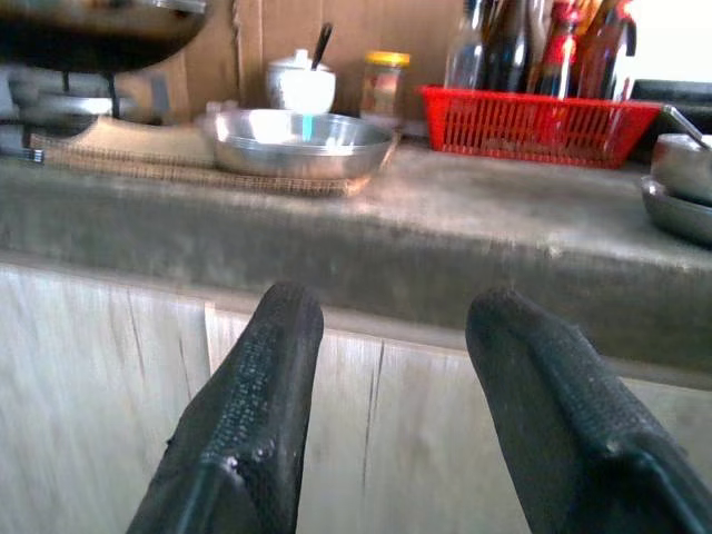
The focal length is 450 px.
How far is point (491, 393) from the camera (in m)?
0.092
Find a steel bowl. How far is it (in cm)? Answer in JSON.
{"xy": [273, 134], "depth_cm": 48.6}
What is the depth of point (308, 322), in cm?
8.9
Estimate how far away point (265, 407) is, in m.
0.061
